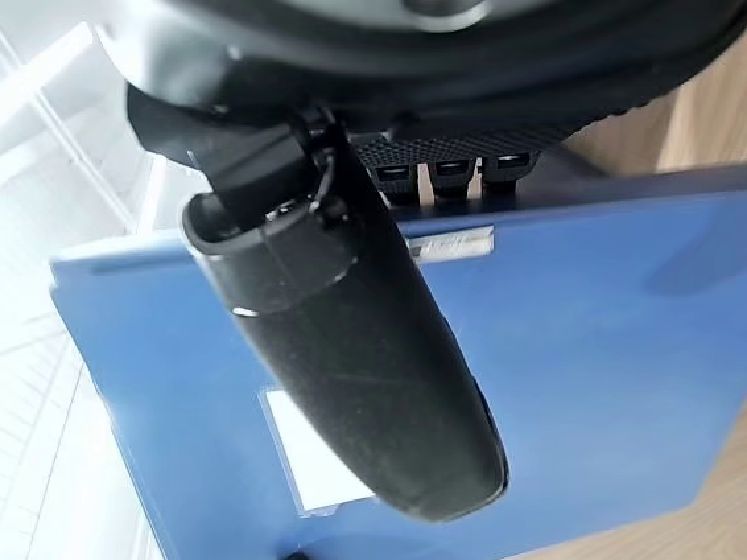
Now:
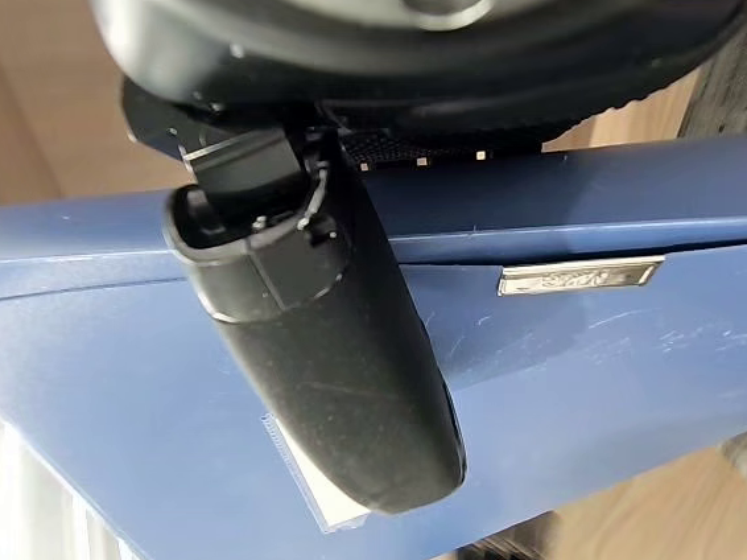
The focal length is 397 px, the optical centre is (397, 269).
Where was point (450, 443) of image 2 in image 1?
on the gripper
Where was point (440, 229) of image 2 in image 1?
moved
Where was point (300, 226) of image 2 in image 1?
moved
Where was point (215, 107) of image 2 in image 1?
on the gripper
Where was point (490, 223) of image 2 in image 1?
moved
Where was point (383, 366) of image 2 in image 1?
on the gripper
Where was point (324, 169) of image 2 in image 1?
on the gripper
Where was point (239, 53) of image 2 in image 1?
on the gripper
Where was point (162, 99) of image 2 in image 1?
on the gripper
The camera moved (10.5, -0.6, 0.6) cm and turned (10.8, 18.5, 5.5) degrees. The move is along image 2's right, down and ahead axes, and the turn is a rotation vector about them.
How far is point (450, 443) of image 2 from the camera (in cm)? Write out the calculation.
Match in image 1: it moves with the camera, so can't triangulate
Estimated depth ≈ 8.5 cm
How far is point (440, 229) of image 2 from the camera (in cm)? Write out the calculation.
Match in image 1: it moved, so can't triangulate
Estimated depth ≈ 9.4 cm
